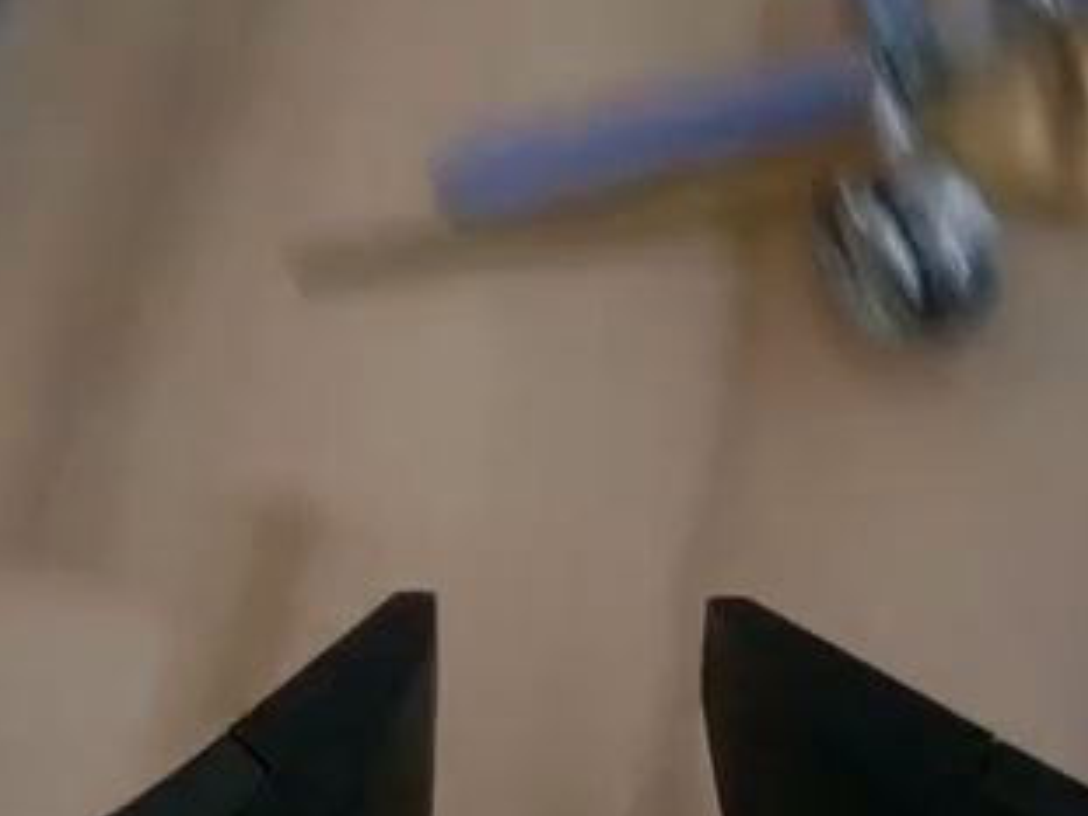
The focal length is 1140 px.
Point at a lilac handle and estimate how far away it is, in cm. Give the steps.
Location: (540, 169)
Endpoints: (435, 192), (865, 94)
Span in pixels = √((865 − 435)² + (192 − 94)²) = 441 px
Actual span ≈ 9.3 cm
Depth = focal length × actual span / span in pixels = 1140 × 9.3 / 441 = 24.0 cm
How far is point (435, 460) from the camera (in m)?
0.221
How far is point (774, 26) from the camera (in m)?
0.247
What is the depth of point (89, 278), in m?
0.241
